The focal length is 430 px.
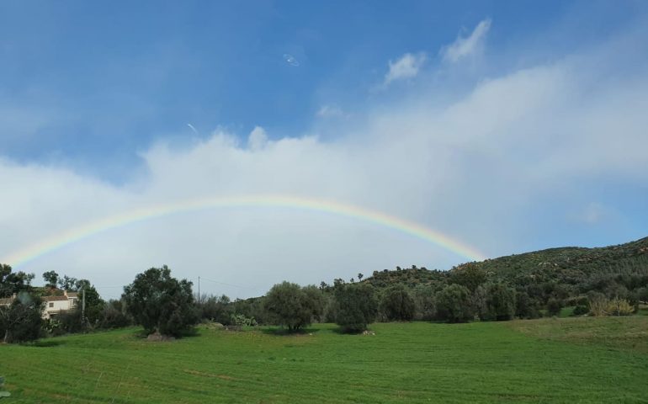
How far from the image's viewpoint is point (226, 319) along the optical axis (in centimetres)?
7275

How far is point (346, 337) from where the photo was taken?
5034cm

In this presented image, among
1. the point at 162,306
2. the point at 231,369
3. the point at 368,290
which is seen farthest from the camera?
the point at 368,290

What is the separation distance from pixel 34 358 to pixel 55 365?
311 cm

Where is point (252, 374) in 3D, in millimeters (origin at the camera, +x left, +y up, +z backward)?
(3658, -8896, -22109)

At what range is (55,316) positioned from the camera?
2911 inches

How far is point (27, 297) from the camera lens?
4791 cm

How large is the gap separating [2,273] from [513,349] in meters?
58.6

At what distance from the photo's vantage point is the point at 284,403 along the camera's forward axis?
15.6 m

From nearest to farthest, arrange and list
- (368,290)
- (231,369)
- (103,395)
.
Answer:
(103,395) → (231,369) → (368,290)

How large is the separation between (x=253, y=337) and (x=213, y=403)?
3589 centimetres

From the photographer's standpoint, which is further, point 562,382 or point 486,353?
point 486,353

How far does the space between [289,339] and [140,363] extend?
27.1 metres

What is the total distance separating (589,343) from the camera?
34.3 metres

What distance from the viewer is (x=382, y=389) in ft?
61.9

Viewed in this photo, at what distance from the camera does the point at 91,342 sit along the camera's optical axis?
4509 centimetres

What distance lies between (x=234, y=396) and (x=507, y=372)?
15361 millimetres

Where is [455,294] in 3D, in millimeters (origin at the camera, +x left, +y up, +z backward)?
(-20473, -14324, -66812)

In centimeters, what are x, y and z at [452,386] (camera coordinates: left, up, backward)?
(-576, -829, -1928)

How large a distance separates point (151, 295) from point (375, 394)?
40148 millimetres

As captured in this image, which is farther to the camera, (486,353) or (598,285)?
(598,285)

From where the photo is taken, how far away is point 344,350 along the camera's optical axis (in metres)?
39.1

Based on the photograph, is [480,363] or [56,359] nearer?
[56,359]
